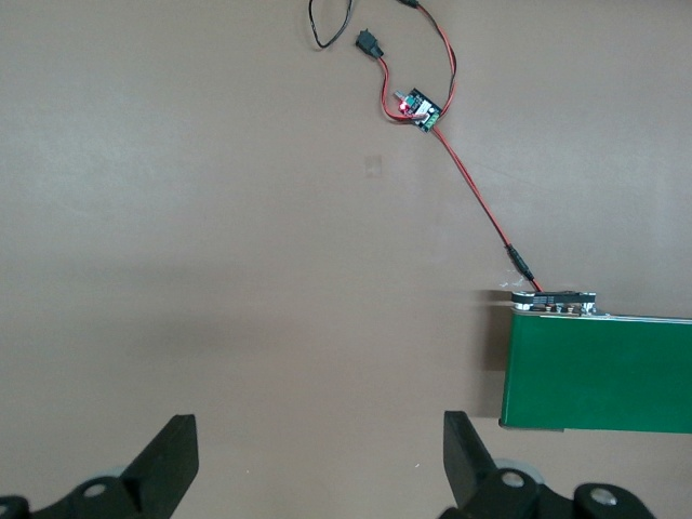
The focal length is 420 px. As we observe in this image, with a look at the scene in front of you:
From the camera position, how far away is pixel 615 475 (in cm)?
63.0

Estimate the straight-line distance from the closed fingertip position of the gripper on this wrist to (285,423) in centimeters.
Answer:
47.8

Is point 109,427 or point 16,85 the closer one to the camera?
point 16,85

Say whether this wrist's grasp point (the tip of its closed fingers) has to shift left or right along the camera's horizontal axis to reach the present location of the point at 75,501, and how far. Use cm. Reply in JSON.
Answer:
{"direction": "left", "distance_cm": 5.5}

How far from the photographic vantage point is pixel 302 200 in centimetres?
56.7

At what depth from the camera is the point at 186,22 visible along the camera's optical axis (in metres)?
0.534

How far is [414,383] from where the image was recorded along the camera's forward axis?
60.3 cm

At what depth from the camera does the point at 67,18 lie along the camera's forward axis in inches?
20.84

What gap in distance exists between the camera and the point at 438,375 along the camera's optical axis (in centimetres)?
60.2

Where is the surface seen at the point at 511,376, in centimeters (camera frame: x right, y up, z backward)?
(20.8, -14.4, -53.6)

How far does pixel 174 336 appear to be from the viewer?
0.584m

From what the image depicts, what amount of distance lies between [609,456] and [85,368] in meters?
0.777

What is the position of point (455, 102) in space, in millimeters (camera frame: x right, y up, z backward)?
(142, 216, -556)

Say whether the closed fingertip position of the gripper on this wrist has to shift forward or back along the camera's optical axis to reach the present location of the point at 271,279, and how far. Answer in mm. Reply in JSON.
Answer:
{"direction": "forward", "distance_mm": 414}

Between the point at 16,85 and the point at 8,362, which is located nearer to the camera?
the point at 16,85

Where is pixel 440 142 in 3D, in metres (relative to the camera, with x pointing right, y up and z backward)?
(0.122, 0.164, -0.562)

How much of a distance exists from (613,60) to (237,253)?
56.9cm

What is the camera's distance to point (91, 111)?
1.785 feet

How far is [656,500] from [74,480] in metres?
0.872

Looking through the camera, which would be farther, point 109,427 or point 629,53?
point 109,427

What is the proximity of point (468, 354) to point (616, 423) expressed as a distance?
0.202m

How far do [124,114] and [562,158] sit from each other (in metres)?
0.590

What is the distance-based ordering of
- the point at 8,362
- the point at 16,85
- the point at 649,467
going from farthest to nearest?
the point at 649,467, the point at 8,362, the point at 16,85

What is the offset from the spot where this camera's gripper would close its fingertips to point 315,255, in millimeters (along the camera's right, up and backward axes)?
(-37, 74, -412)

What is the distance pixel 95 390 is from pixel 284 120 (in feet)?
1.517

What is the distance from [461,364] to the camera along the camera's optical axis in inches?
23.68

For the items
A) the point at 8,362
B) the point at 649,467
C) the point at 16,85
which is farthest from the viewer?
the point at 649,467
